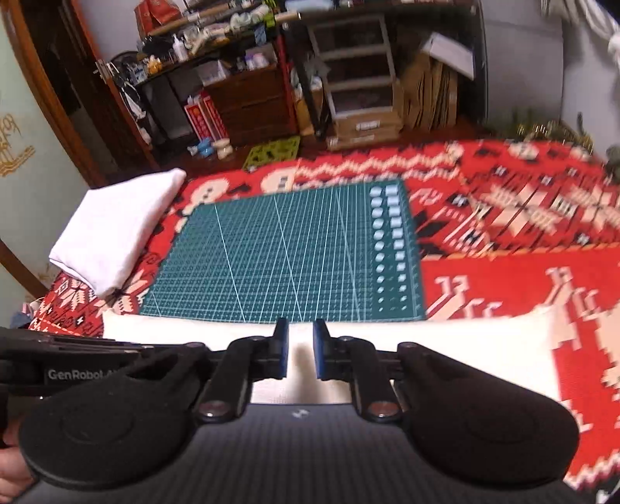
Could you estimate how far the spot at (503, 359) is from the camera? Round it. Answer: about 14 centimeters
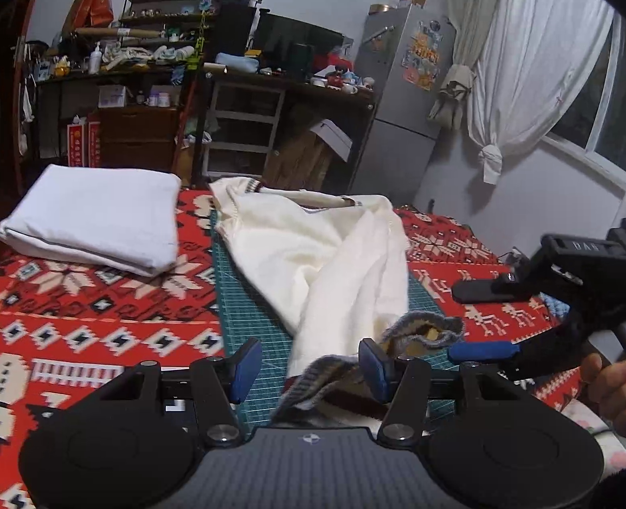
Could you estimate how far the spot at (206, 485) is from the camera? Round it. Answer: about 4 centimeters
